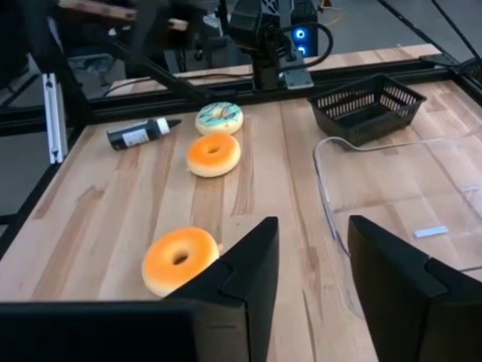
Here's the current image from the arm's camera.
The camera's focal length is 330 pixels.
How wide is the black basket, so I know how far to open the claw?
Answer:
roughly 6 in
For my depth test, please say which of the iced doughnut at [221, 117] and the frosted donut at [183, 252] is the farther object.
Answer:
The iced doughnut lies farther out.
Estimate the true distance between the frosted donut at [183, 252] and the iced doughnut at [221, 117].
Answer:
My estimate is 11 in.
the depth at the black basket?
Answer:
Around 23 in.
